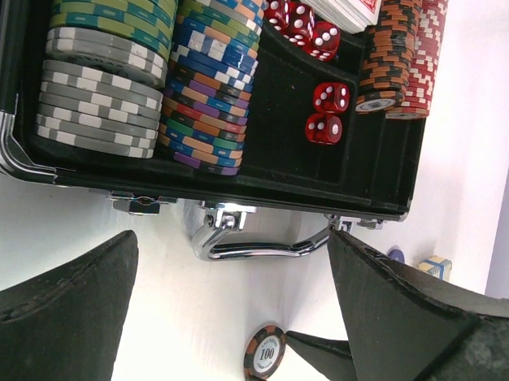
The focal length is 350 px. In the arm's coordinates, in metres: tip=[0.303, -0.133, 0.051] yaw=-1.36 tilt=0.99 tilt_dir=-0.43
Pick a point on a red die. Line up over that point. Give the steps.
Red die: at (324, 126)
Going straight down, the gripper lands at: (203, 229)
Gap right in the image ≈ 0.098 m
Gap up in the image ≈ 0.050 m
Image right, in the arm's axes = (cos(yaw), sin(yaw)) = (cos(-1.36), sin(-1.36)) = (0.209, -0.978)
Image up, in the arm's axes = (-sin(yaw), cos(yaw)) = (0.978, 0.209)
Move = gap right × image right + gap up × image up = 0.098 × (0.209, -0.978) + 0.050 × (0.978, 0.209) = (0.069, -0.085) m
Goal = tip + move = (0.303, -0.133) + (0.069, -0.085) = (0.372, -0.218) m
Distance to move = √(0.069² + (-0.085)²) = 0.109 m
Lined up before moving (within 0.02 m)? 0.109 ≥ 0.02, so no
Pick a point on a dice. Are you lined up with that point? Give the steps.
Dice: at (298, 32)
Going straight down, the gripper lands at: (203, 229)
Gap right in the image ≈ 0.064 m
Gap up in the image ≈ 0.099 m
Image right, in the arm's axes = (cos(yaw), sin(yaw)) = (cos(-1.36), sin(-1.36)) = (0.209, -0.978)
Image up, in the arm's axes = (-sin(yaw), cos(yaw)) = (0.978, 0.209)
Move = gap right × image right + gap up × image up = 0.064 × (0.209, -0.978) + 0.099 × (0.978, 0.209) = (0.110, -0.042) m
Goal = tip + move = (0.303, -0.133) + (0.110, -0.042) = (0.413, -0.175) m
Distance to move = √(0.110² + (-0.042)²) = 0.118 m
Lined up (within 0.02 m)? 0.118 ≥ 0.02, so no
